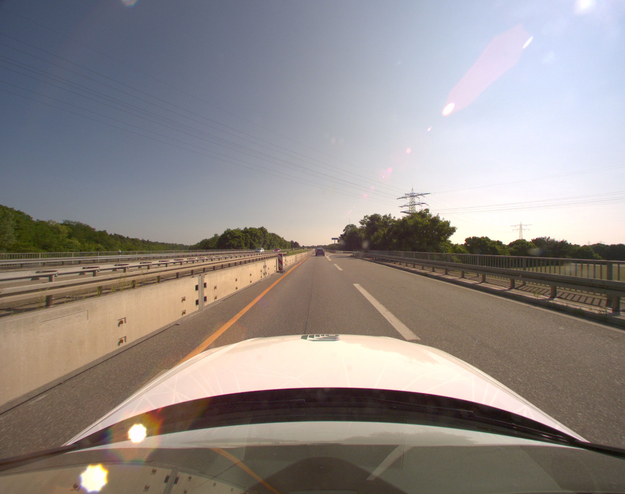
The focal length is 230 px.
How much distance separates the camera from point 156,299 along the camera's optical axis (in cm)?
425

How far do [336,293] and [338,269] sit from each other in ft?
28.1

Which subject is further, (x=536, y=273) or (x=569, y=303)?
(x=536, y=273)

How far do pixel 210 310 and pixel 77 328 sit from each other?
3.09 metres

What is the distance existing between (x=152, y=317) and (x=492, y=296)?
851 centimetres

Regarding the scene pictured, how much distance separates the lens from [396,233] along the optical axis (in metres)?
28.7

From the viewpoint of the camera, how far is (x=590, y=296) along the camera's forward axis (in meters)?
6.36

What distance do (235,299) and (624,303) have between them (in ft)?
32.4

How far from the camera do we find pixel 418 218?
79.3 feet

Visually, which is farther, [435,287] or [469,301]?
[435,287]

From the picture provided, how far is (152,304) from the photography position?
4078 millimetres

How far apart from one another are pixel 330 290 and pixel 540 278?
19.7 feet

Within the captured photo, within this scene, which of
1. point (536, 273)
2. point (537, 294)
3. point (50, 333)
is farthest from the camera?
point (536, 273)

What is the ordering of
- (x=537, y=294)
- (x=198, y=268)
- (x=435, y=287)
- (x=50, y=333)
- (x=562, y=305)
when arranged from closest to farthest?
(x=50, y=333) < (x=562, y=305) < (x=537, y=294) < (x=435, y=287) < (x=198, y=268)

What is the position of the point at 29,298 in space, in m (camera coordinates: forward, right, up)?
(5.17, -6.37, -1.15)

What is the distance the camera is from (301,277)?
12.1m

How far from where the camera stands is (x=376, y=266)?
18418 millimetres

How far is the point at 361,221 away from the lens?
52258mm

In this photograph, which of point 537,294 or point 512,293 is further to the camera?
point 512,293

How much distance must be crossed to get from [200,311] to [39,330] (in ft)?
10.6

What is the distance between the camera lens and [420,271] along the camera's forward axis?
13444 mm

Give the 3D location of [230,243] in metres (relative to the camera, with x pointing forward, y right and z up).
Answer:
(73.37, -27.18, 0.83)

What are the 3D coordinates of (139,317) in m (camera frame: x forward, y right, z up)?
(3.83, -2.90, -1.16)
